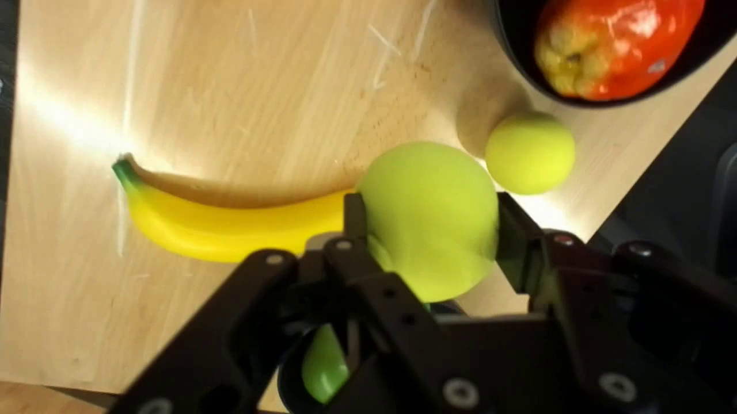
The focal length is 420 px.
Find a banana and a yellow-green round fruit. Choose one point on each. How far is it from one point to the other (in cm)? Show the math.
Banana: at (211, 233), depth ≈ 28.4 cm
Yellow-green round fruit: at (531, 147), depth ≈ 27.7 cm
Gap across the image ≈ 22.0 cm
Depth gap = 28.4 - 27.7 = 0.7 cm
Distance = √(gap across the image² + depth gap²) = √(22.0² + 0.7²) = 22.0 cm
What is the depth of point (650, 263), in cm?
11.2
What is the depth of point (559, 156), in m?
0.278
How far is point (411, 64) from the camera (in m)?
0.284
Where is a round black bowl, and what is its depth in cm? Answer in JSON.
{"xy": [717, 35], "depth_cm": 24.8}
